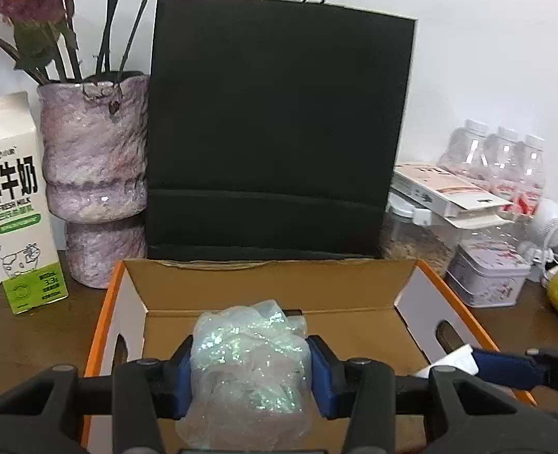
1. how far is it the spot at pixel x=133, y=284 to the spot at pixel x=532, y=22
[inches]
It comes to 25.7 inches.
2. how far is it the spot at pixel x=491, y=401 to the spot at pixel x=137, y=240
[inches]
It comes to 16.1 inches.
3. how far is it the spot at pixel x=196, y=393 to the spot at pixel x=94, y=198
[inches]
It comes to 12.1 inches.
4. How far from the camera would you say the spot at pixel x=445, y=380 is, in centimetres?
Roughly 8.9 centimetres from the viewpoint.
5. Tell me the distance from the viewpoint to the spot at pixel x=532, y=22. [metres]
Approximately 0.435 metres.
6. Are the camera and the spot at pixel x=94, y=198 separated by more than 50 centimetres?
no
